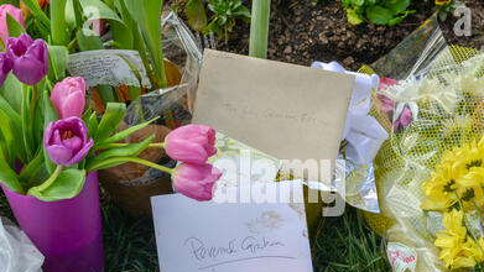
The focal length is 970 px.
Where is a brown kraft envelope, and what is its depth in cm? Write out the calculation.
Position in the image: (276, 109)
Edges: (199, 77), (342, 137)
Apparent size = sqrt((342 - 199)^2 + (137 - 77)^2) = 155 px
Real size ≈ 18.3 cm
Distance from the camera = focal length * real size / apparent size = 970 * 18.3 / 155 = 114.5 cm
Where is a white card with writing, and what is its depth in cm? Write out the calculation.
Position in the image: (230, 244)
Edges: (159, 256), (307, 231)
Apparent size = sqrt((307 - 159)^2 + (256 - 231)^2) = 150 px
Real size ≈ 17.8 cm
Distance from the camera = focal length * real size / apparent size = 970 * 17.8 / 150 = 115.1 cm
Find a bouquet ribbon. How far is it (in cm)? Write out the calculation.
Position in the image: (359, 116)
Edges: (337, 62), (369, 162)
Apparent size = sqrt((369 - 337)^2 + (162 - 62)^2) = 105 px
Real size ≈ 12.6 cm
Distance from the camera = focal length * real size / apparent size = 970 * 12.6 / 105 = 116.4 cm
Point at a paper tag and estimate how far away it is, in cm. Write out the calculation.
Position in the image: (109, 68)
Edges: (68, 63), (146, 72)
Apparent size = sqrt((146 - 68)^2 + (72 - 63)^2) = 79 px
Real size ≈ 8.8 cm
Distance from the camera = focal length * real size / apparent size = 970 * 8.8 / 79 = 108.1 cm
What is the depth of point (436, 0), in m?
1.437
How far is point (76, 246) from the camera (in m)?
1.082
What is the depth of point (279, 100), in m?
1.141
